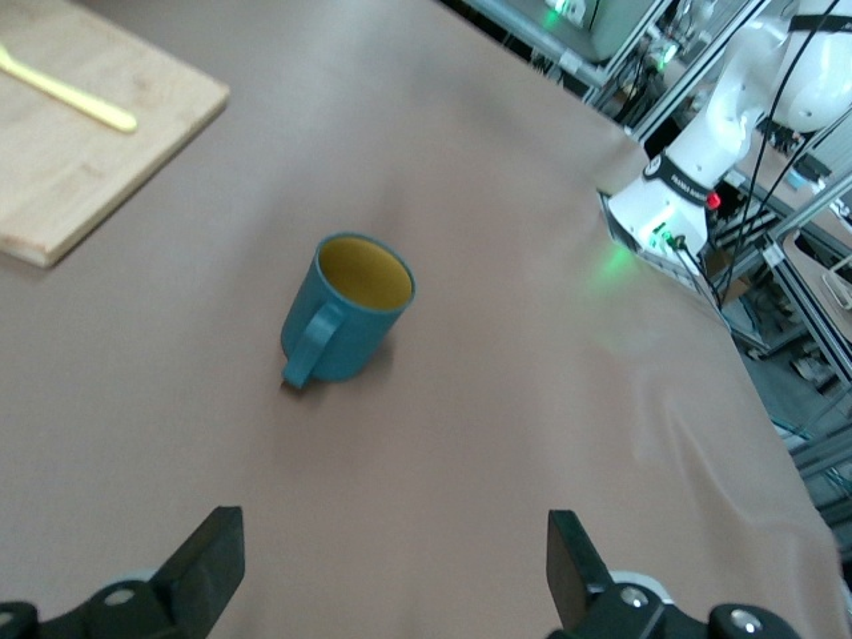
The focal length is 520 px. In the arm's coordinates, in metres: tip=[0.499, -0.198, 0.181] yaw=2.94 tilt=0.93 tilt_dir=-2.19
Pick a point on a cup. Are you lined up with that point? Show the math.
Cup: at (344, 310)
Going straight down, the gripper lands at: (256, 636)
Error right in the picture ≈ 0.002 m
Error up in the picture ≈ 0.185 m
Picture right, in the arm's axes = (cos(yaw), sin(yaw)) = (cos(2.94), sin(2.94)) = (-0.980, 0.200)
Picture up, in the arm's axes = (-sin(yaw), cos(yaw)) = (-0.200, -0.980)
Move = error right × picture right + error up × picture up = 0.002 × (-0.980, 0.200) + 0.185 × (-0.200, -0.980) = (-0.039, -0.181) m
Goal = tip + move = (0.499, -0.198) + (-0.039, -0.181) = (0.460, -0.379) m
Length of the move = √((-0.039)² + (-0.181)²) = 0.185 m
Lined up (within 0.02 m)? 0.185 ≥ 0.02, so no
